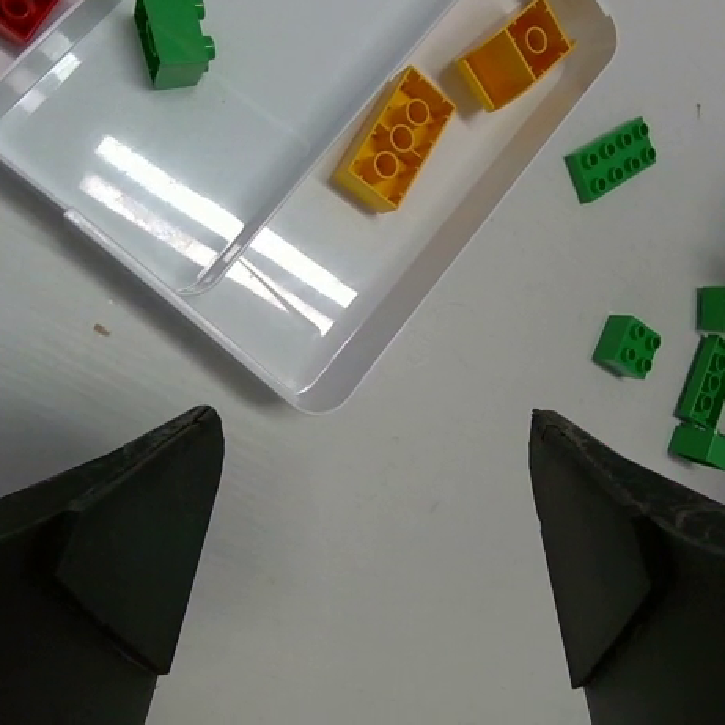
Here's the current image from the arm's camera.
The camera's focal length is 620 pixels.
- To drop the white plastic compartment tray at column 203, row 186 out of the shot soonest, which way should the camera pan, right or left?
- Right
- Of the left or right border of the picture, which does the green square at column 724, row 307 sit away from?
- Left
